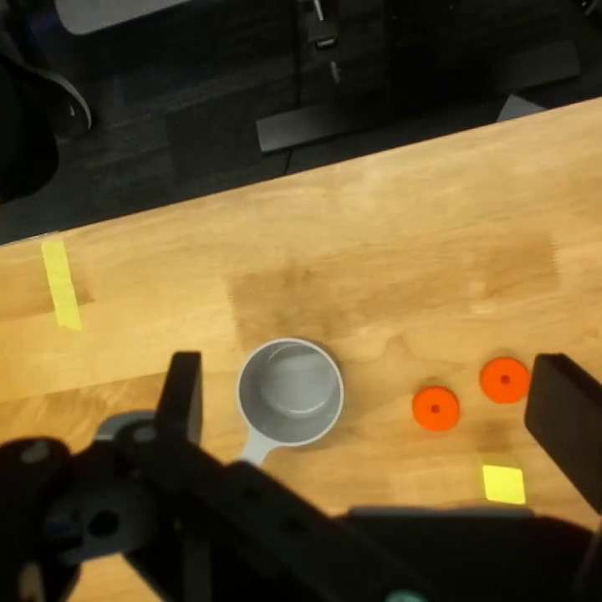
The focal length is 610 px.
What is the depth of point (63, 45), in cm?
137.5
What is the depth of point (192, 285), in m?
0.560
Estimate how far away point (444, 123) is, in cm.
117.6
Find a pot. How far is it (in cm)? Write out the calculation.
Position in the image: (292, 391)
Edge pixels: (285, 338), (294, 447)
Span in pixels = sqrt((294 - 285)^2 + (447 - 338)^2) = 109 px
Actual span ≈ 9.5 cm
Distance from the camera = focal length * actual span / span in pixels = 610 * 9.5 / 109 = 53.2 cm
